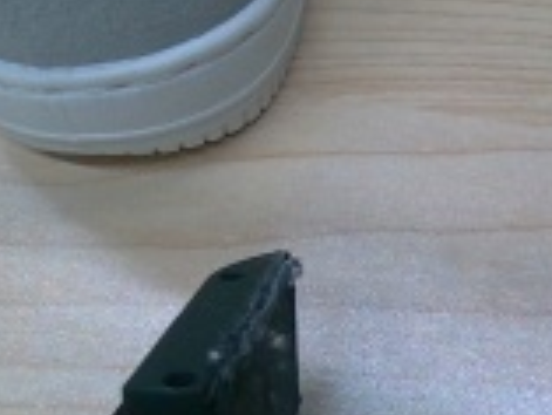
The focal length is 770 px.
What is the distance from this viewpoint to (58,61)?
11.7 cm

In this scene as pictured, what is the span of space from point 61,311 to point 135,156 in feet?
0.10

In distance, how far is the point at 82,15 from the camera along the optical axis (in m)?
0.11

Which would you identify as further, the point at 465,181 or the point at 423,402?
the point at 465,181

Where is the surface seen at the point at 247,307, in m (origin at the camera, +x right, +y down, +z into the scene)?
(-0.003, 0.010, 0.080)

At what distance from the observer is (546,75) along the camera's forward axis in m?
0.14

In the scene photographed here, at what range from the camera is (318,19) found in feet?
0.50

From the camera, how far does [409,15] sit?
149mm

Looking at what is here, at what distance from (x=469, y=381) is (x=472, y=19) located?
0.243 feet

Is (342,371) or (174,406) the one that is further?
(342,371)

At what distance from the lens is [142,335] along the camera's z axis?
118 millimetres

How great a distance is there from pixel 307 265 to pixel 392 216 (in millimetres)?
16

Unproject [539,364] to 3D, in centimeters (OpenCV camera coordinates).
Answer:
(3.8, 2.2, 10.5)

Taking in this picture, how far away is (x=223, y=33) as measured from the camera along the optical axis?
0.12 meters

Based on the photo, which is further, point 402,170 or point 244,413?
point 402,170

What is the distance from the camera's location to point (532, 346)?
10.6 centimetres

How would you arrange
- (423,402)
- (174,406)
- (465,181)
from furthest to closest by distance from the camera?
(465,181) > (423,402) > (174,406)

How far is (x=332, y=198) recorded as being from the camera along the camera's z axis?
127 mm

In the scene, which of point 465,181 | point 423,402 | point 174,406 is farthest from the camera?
point 465,181

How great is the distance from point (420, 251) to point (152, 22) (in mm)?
51

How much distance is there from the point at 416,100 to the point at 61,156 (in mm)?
61

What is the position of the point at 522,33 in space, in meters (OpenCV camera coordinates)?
(0.046, -0.033, 0.142)
